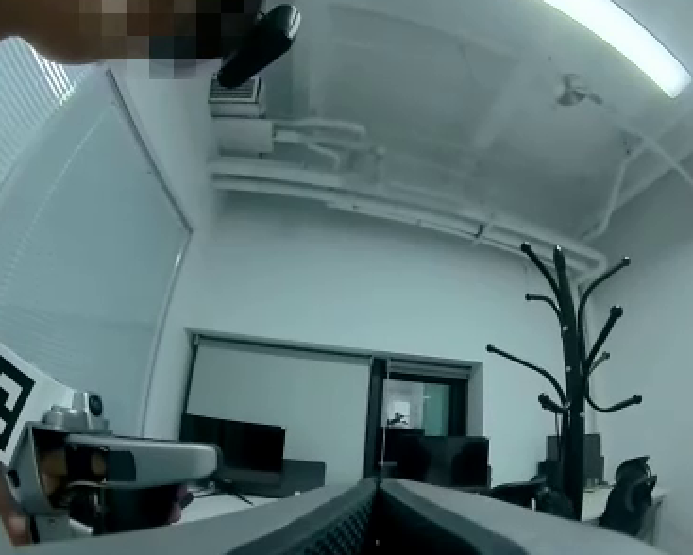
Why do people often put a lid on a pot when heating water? A lid traps heat, so the water boils faster.
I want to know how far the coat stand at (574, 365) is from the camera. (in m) 0.50m
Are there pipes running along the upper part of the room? Yes, pipes run along near the ceiling.
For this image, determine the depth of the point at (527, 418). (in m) 1.93m
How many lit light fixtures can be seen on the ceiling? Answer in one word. One
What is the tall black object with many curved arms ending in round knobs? It is a coat stand.
